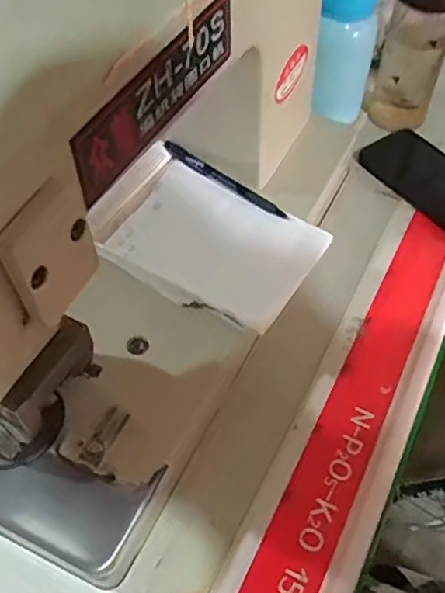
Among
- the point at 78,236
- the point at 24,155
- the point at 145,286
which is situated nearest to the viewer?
the point at 24,155

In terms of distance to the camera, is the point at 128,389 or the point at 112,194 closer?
the point at 128,389

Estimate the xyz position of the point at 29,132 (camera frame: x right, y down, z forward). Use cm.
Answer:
(-8.4, -7.1, 26.7)

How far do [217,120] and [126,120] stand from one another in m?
0.211

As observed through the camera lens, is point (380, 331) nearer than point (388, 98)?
Yes

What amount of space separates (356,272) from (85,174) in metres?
0.319

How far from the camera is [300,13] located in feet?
1.813

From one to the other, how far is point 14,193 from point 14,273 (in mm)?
36

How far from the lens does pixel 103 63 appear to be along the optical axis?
295 mm

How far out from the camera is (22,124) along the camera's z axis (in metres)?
0.263

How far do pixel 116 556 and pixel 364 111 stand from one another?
0.578 meters

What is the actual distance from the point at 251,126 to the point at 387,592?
43.6cm

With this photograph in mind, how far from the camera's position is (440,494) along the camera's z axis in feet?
3.557

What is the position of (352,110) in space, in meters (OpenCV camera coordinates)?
(0.152, -0.216, 0.712)

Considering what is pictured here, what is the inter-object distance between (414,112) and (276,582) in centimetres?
53.3

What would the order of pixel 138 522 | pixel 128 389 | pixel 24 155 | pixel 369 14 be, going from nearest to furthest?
pixel 24 155
pixel 138 522
pixel 128 389
pixel 369 14

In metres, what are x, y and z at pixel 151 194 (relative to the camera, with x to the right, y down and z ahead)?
(-0.066, -0.093, 0.558)

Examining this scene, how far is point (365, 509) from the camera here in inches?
17.42

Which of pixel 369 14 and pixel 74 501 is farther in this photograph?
pixel 369 14

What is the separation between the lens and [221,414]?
455mm

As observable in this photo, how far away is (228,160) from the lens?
0.559 metres

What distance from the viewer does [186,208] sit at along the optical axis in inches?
21.77

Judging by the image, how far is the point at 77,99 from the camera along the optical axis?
0.287 metres
